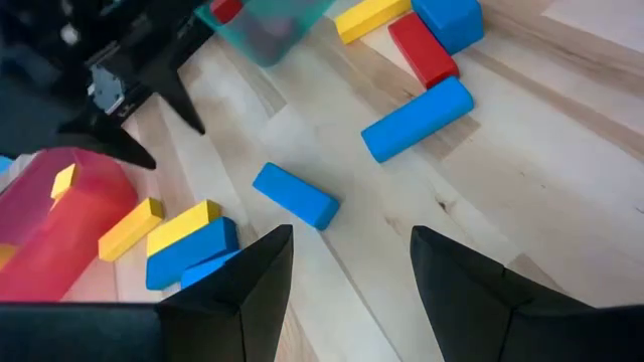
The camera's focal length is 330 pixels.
Planning a pinch grasp on the blue block at pixel column 446, row 102: how wide is it?
Answer:
The physical width of the blue block at pixel column 446, row 102 comes out to 2.5 centimetres.
How far is the yellow block at pixel column 144, row 217 to the blue block at pixel column 446, row 102?
Answer:
The direct distance between the yellow block at pixel column 144, row 217 and the blue block at pixel column 446, row 102 works out to 29.2 centimetres.
How wide should I open the fingers to get around the yellow block at pixel column 144, row 217?
Answer:
The yellow block at pixel column 144, row 217 has a width of 2.7 centimetres.
Hey, which is nearer the camera, the yellow block at pixel column 144, row 217 or the blue block at pixel column 446, row 102?
Answer:
In the depth comparison of the yellow block at pixel column 144, row 217 and the blue block at pixel column 446, row 102, the closer one is the blue block.
Length of the yellow block at pixel column 144, row 217?
Answer:
Judging from the image, the yellow block at pixel column 144, row 217 is about 8.2 centimetres long.
What would the blue block at pixel column 446, row 102 measure tip to tip?
Answer:
Based on the photo, the length of the blue block at pixel column 446, row 102 is estimated at 7.3 centimetres.
